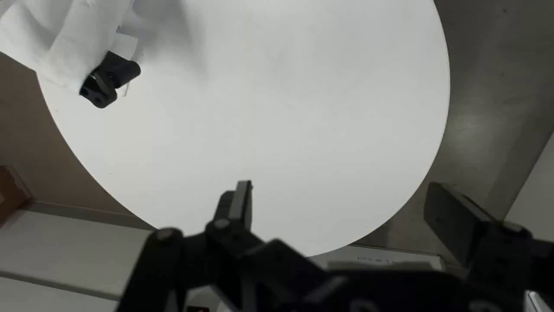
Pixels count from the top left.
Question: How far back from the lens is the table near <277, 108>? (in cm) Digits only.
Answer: 65.9

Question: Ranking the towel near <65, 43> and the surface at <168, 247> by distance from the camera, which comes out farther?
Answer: towel near <65, 43>

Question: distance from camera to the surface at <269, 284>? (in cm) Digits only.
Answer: 8.8

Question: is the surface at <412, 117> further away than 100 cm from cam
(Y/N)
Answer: N

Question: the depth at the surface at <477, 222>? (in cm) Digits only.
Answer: 12.5

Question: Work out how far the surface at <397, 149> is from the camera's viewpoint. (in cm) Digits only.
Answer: 65.6

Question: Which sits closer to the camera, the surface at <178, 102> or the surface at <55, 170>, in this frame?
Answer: surface at <178, 102>

